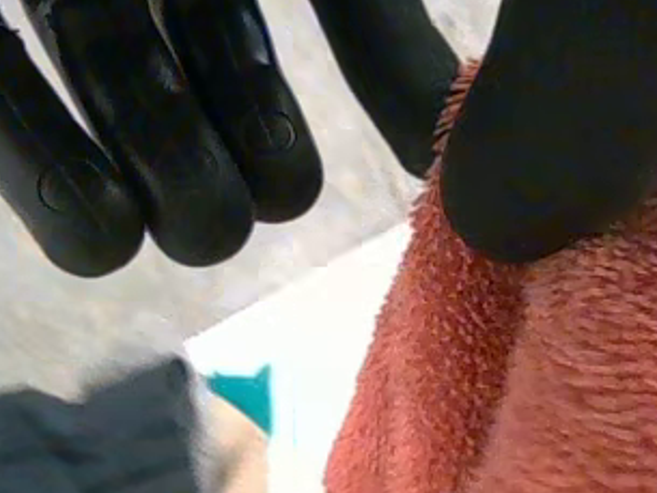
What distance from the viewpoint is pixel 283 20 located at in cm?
71.6

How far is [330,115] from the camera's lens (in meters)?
0.747

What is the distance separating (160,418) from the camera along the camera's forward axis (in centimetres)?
38.5

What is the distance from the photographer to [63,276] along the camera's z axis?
2.354 feet

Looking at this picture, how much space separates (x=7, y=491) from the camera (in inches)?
15.20

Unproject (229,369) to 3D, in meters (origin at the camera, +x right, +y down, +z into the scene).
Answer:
(-0.079, 0.097, 0.663)

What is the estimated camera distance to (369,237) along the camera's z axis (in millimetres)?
784

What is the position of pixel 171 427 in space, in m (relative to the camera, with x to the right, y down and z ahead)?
(-0.072, 0.083, 0.382)

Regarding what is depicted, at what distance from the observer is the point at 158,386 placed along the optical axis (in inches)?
15.51

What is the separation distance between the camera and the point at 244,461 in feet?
1.497

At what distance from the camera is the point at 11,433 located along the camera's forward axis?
411mm
